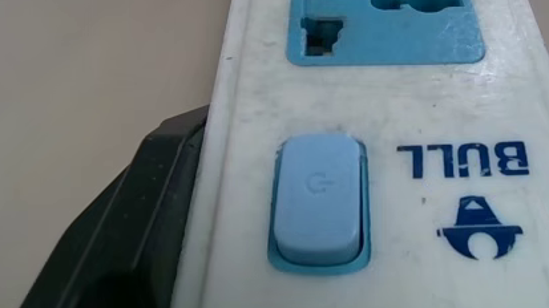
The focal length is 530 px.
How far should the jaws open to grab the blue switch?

0.5 in

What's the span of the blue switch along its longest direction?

0.7 in

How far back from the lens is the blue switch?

2.5 in

